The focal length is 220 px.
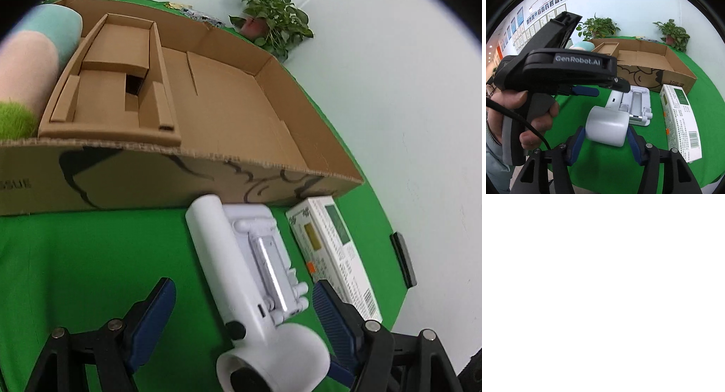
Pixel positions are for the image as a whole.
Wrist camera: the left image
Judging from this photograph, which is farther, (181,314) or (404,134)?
(404,134)

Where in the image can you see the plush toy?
(14,84)

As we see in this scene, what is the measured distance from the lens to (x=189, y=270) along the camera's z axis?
5.88 inches

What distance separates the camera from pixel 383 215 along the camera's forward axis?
54.5 centimetres

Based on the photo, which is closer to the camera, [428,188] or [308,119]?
[308,119]

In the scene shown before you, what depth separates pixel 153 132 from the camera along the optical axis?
102 mm

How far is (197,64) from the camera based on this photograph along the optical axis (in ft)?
1.125

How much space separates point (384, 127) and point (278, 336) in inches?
29.28

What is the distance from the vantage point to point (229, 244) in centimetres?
14.7

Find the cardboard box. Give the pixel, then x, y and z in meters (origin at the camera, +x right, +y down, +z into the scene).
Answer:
(173,186), at (-0.044, -0.007, 0.135)

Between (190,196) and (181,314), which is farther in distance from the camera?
(190,196)

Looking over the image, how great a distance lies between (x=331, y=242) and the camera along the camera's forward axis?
8.40 inches

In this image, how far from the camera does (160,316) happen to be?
80mm

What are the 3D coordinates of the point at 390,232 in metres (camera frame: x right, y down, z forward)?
(0.444, 0.096, 0.523)

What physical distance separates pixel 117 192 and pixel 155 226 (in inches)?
1.75

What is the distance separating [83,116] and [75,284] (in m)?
0.113

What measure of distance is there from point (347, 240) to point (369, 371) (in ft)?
0.715

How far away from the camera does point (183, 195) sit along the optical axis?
0.495 feet

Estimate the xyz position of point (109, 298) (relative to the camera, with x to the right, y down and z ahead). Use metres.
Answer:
(-0.084, 0.062, 0.105)
